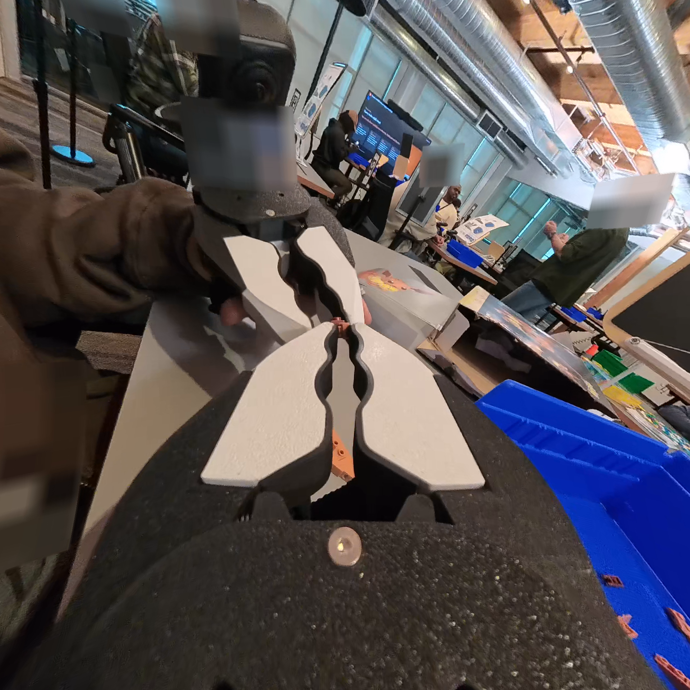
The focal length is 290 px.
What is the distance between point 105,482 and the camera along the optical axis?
5.50 inches

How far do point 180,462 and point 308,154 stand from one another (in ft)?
16.006

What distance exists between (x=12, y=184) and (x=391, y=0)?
19.615 feet

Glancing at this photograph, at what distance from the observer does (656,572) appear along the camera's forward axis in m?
0.295

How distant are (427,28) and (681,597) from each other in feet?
20.360

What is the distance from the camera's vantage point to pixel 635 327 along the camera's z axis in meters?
0.492

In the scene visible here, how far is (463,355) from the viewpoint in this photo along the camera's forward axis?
502mm

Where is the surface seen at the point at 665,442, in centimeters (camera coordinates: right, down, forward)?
(142.4, 43.2, 128.6)

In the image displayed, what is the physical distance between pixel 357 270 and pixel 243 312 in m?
0.408

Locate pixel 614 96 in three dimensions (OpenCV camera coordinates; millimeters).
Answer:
(3660, -3377, 3934)

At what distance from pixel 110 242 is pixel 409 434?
0.837 ft

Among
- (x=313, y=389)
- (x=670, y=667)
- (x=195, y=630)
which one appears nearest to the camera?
(x=195, y=630)

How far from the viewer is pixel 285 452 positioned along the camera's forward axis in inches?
2.74

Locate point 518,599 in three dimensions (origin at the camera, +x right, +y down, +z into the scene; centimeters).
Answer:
(2.7, 3.9, 4.5)

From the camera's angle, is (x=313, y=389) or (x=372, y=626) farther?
(x=313, y=389)

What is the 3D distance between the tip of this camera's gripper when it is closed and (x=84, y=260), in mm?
210

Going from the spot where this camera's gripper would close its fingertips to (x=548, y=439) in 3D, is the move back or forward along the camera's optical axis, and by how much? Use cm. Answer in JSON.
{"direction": "forward", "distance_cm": 11.5}

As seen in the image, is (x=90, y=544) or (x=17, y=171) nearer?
(x=90, y=544)

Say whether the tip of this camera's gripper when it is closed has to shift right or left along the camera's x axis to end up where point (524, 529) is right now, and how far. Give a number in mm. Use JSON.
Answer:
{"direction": "right", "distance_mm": 36}

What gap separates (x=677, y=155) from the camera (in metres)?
3.131

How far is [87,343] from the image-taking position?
1.067m

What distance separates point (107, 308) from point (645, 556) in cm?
57.0

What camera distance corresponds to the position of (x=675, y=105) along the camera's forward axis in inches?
105.70

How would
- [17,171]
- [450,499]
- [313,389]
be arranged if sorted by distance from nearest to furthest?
1. [450,499]
2. [313,389]
3. [17,171]

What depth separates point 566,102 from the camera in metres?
4.737

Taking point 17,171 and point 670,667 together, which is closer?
point 670,667

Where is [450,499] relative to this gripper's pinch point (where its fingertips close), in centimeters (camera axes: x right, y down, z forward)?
(2.3, 4.2, -8.3)
